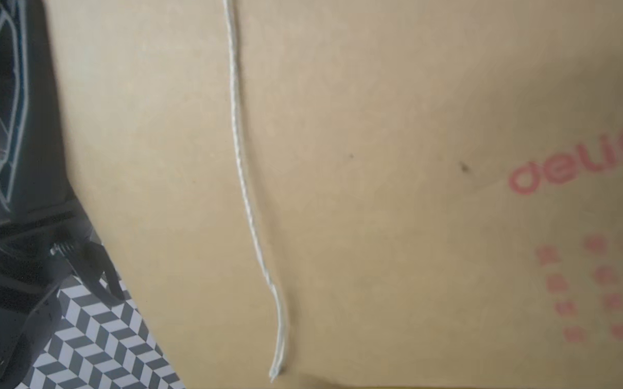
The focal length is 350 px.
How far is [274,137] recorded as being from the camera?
3.11 inches

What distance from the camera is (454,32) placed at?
2.26 inches

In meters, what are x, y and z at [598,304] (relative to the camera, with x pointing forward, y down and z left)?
(0.063, 0.018, -0.050)

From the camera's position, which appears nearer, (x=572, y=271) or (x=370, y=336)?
(x=572, y=271)

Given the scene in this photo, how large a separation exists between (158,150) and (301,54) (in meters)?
0.052

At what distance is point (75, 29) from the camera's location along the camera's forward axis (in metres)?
0.095

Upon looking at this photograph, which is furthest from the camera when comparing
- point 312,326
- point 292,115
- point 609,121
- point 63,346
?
point 63,346

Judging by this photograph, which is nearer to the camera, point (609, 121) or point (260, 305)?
point (609, 121)

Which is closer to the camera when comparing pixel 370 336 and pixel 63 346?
pixel 370 336

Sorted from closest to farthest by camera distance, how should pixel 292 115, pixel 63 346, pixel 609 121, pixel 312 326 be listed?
pixel 609 121
pixel 292 115
pixel 312 326
pixel 63 346

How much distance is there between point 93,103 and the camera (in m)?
0.102

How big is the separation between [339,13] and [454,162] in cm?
3.2

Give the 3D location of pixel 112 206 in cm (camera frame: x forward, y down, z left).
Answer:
(11.7, 0.4, 7.1)

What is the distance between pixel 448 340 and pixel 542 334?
0.018 m

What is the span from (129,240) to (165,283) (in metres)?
0.020

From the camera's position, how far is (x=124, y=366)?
54.3cm

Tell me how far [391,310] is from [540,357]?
0.098ft

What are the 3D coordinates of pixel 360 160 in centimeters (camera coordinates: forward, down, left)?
(7.2, -0.6, -1.0)

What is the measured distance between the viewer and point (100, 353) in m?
0.526

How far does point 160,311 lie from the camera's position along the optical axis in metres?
0.132

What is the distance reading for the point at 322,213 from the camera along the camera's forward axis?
8.1 centimetres

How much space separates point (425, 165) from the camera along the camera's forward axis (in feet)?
0.219

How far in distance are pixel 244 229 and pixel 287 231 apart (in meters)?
0.014
